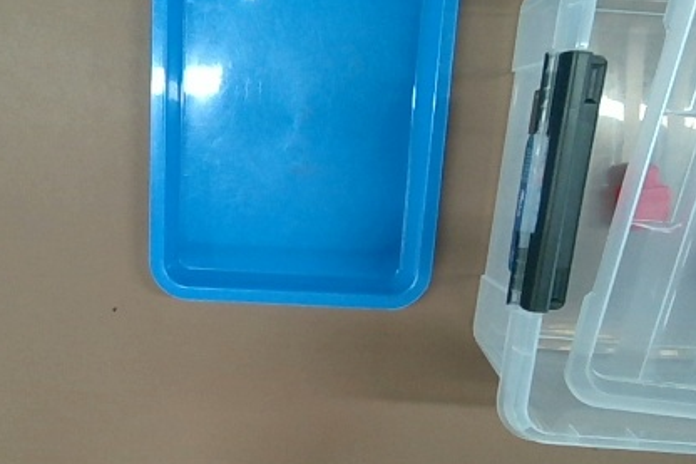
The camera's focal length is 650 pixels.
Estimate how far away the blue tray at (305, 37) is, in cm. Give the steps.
Physical span ≈ 26.5 cm
Edge pixels: (150, 107), (446, 119)
Span in pixels = sqrt((446 - 150)^2 + (119 - 107)^2) = 296 px
Depth = focal length * physical span / span in pixels = 650 * 26.5 / 296 = 58.2 cm
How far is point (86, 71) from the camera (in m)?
0.601
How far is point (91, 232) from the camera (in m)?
0.635
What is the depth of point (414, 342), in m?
0.652
